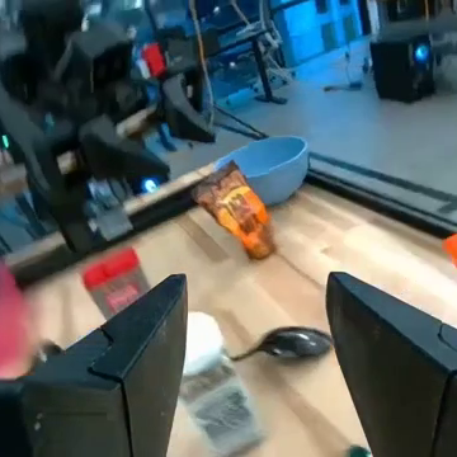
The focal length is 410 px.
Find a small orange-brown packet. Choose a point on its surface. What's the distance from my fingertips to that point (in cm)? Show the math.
Where the fingertips would meet: at (266, 295), depth ~ 10.9 cm
Small orange-brown packet: at (239, 208), depth ~ 51.5 cm
Forward = object depth - fingertip depth = 51.5 - 10.9 = 40.6 cm
Right of the fingertips ~ 0.5 cm
Down from the fingertips ~ -3.8 cm
Straight-line distance = sqrt(forward**2 + right**2 + down**2) = sqrt(40.6**2 + 0.5**2 + (-3.8)**2) = 40.8 cm
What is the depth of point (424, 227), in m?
0.463
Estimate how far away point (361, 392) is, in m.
0.095
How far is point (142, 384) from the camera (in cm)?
6.7
